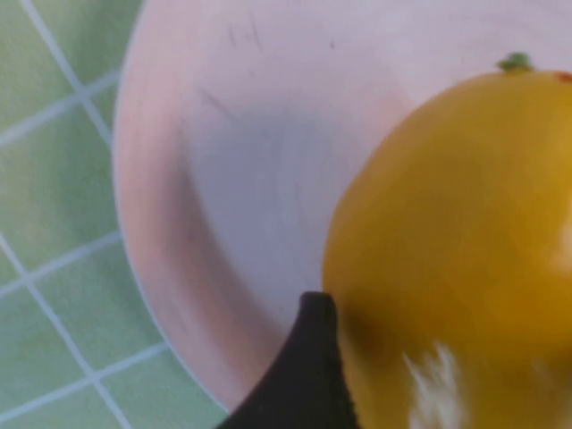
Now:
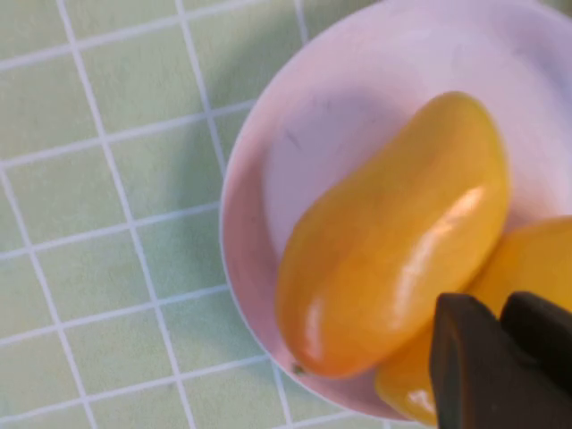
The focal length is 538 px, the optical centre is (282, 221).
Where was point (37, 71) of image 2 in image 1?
out of view
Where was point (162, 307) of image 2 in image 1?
[104, 380]
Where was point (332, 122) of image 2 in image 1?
[270, 62]
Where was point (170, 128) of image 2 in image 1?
[34, 129]
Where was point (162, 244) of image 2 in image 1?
[76, 297]
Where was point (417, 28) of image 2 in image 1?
out of view
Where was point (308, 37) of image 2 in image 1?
out of view
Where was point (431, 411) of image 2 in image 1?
on the gripper
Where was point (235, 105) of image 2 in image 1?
[117, 72]
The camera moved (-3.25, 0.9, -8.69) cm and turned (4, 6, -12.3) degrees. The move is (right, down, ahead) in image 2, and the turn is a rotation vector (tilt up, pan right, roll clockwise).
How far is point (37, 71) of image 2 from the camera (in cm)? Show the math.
Match in image 1: out of view, so can't triangulate
Estimated depth ≈ 23.5 cm
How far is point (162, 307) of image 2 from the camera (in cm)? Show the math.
Match in image 1: (104, 380)
Lens distortion: small
With the camera's turn undone = (104, 380) rotated by (-4, -6, 12.3) degrees = (-2, 379)
Disparity in x = -2 - 162 = -164 px
Pixels from centre = -2 - 282 = -284 px
Depth = (focal length * move right - pixels from centre * move ahead) / disparity = (538 * (-3.25) - (-284) * (-8.69)) / (-164) = (-1748.5 - 2467.96) / (-164) = -4216.46 / (-164) = 25.7 cm
